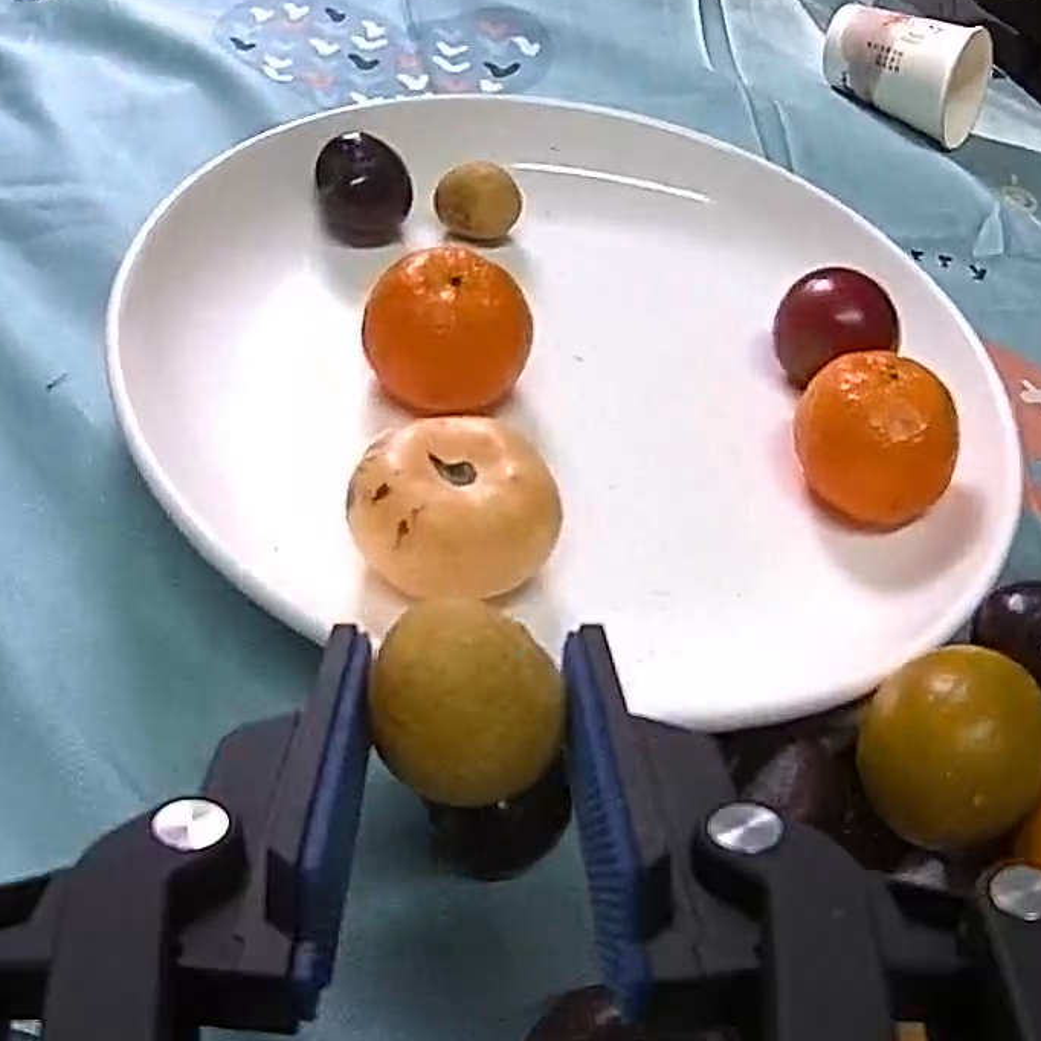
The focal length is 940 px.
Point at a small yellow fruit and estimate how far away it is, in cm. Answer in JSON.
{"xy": [466, 698], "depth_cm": 10.5}
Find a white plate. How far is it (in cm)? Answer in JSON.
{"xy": [654, 251], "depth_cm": 32.4}
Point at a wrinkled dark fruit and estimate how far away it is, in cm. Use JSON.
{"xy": [492, 843], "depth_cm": 15.9}
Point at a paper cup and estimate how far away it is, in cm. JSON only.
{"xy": [924, 72], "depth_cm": 42.6}
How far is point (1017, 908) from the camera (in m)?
0.06
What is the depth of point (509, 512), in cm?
19.3
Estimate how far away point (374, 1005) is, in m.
0.15
